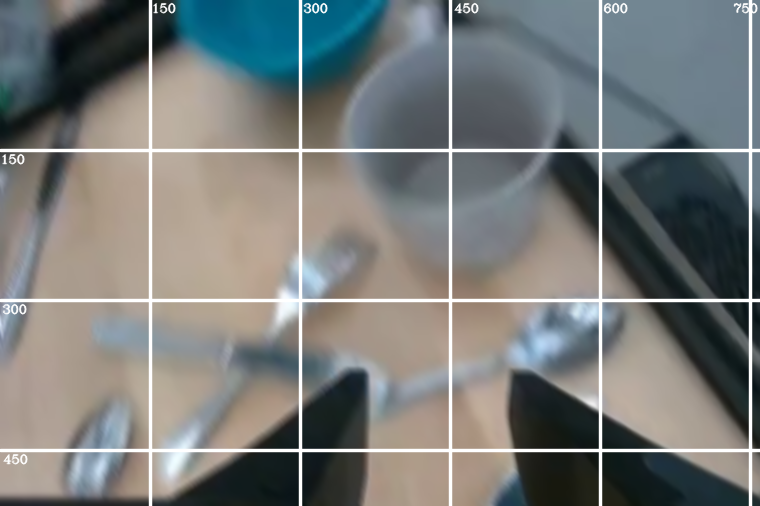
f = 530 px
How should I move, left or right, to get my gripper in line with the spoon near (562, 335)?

Right

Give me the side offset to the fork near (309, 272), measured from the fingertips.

Left: 0.061 m

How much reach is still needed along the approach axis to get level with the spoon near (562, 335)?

Approximately 0.160 m

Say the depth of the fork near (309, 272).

Approximately 0.325 m

